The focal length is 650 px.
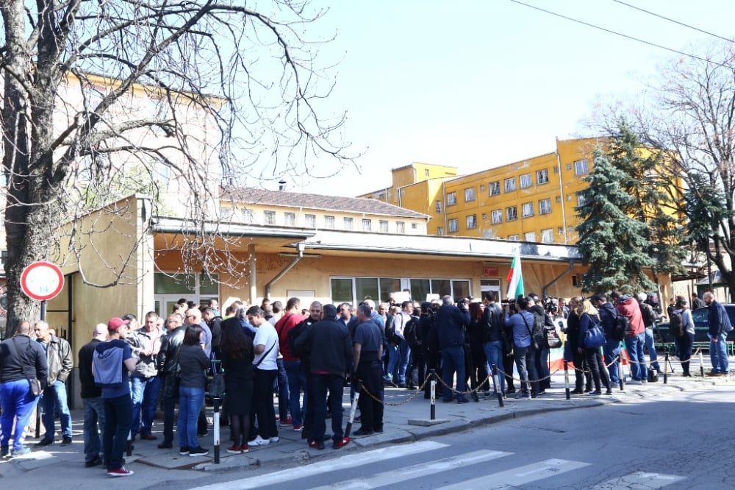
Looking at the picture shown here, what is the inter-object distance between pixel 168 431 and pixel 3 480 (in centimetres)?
211

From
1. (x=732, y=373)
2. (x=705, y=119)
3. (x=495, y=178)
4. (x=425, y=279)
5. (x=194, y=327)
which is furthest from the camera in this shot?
(x=495, y=178)

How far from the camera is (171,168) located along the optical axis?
1133cm

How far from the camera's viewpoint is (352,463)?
7.99 m

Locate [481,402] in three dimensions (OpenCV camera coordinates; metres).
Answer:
(2.11, 2.91, 12.00)

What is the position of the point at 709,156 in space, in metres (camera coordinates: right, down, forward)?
(16.07, -4.16, 30.38)

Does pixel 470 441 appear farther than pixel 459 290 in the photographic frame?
No

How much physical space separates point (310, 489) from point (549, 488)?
2430 millimetres

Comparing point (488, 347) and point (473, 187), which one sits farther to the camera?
point (473, 187)

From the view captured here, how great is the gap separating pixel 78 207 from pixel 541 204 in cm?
5454

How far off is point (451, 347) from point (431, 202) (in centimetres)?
5784

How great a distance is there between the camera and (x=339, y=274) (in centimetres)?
2128

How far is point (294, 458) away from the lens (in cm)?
836

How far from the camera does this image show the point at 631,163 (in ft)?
102

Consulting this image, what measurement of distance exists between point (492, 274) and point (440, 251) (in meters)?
4.24

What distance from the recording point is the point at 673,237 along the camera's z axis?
103 feet

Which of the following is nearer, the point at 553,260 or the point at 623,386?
the point at 623,386

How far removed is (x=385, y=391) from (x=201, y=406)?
599 centimetres

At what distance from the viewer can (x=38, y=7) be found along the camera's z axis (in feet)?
35.1

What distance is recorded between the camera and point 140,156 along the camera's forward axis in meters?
11.7

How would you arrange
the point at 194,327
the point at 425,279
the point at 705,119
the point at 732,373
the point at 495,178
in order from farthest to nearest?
1. the point at 495,178
2. the point at 705,119
3. the point at 425,279
4. the point at 732,373
5. the point at 194,327

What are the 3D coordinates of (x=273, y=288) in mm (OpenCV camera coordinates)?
(-2808, 1310, 19375)

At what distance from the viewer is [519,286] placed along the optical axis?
20984 millimetres
